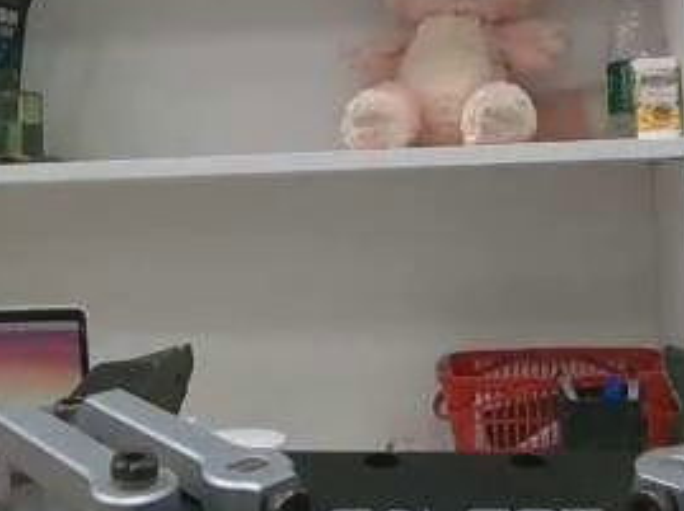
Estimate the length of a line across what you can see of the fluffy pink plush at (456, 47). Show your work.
Actual span ≈ 18.8 cm
Opposite edges: (389, 31), (550, 70)
Span in the image = sqrt((550 - 389)^2 + (70 - 31)^2) = 166 px
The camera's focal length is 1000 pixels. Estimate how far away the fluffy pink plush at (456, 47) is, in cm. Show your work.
Distance from the camera = focal length * actual span / span in the image = 1000 * 18.8 / 166 = 113.3 cm
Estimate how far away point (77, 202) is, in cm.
124.4
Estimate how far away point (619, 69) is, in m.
1.04
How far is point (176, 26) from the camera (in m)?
1.24
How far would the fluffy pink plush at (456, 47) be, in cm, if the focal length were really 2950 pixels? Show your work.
Distance from the camera = focal length * actual span / span in the image = 2950 * 18.8 / 166 = 334.1 cm
